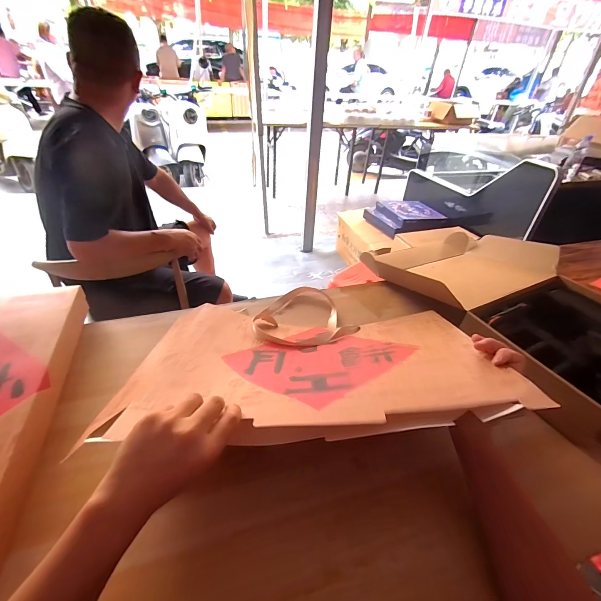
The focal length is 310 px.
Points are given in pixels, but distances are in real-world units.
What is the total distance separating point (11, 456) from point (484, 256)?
3.626ft

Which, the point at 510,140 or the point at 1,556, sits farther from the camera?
the point at 510,140

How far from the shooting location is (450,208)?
87.60 inches

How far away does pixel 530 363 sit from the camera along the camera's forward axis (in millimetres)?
530

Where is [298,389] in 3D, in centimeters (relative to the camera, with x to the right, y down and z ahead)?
(-0.3, 12.0, 42.2)

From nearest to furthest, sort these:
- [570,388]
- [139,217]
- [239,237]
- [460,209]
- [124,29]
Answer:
[570,388]
[124,29]
[139,217]
[460,209]
[239,237]

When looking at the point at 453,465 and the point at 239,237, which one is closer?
the point at 453,465

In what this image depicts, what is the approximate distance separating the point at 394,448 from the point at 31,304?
701mm

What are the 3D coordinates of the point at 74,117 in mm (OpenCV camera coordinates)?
(-594, -480, 823)

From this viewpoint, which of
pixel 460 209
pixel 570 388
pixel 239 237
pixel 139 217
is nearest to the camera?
pixel 570 388

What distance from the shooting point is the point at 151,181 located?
49.74 inches

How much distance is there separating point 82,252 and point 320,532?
887 millimetres

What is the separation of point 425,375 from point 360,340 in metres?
0.174

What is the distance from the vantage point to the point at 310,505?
401 mm

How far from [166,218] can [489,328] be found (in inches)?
54.65

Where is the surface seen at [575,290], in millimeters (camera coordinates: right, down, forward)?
(653, -23, 742)

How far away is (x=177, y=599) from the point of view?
333 millimetres

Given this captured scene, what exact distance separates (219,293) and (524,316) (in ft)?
3.099

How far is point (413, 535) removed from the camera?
402 mm

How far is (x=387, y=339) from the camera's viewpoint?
0.573 meters

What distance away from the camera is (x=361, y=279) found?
4.480ft

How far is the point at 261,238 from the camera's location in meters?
2.683
